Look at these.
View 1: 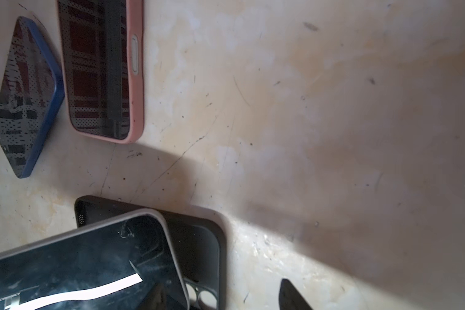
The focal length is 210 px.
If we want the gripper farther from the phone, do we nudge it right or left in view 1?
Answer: right
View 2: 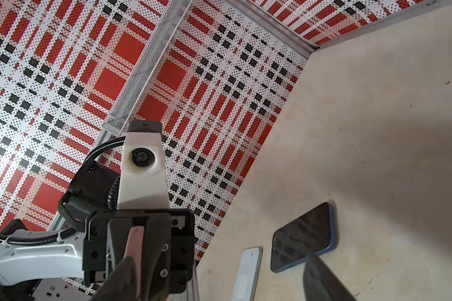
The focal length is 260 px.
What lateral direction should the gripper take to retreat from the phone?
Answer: left
